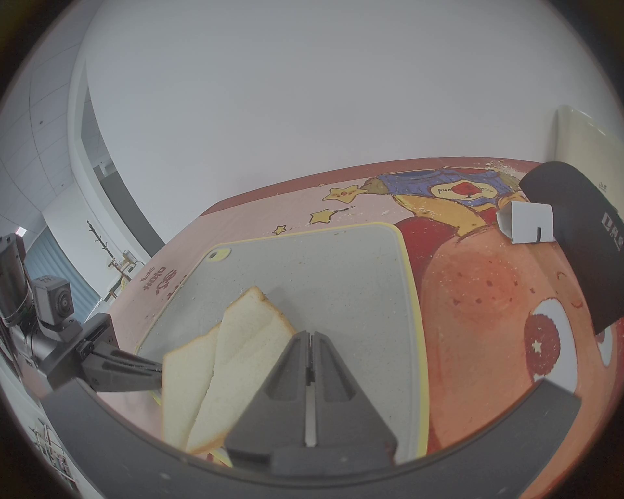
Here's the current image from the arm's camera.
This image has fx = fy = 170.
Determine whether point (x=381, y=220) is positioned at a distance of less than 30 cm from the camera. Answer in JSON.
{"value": true}
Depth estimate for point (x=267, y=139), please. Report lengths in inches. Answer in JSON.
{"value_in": 14.9}
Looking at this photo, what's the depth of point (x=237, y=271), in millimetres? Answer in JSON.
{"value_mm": 174}
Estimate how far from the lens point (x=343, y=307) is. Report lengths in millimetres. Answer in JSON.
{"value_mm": 105}
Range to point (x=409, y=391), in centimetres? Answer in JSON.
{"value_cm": 5.7}
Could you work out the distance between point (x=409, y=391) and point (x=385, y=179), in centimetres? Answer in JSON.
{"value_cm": 27.5}
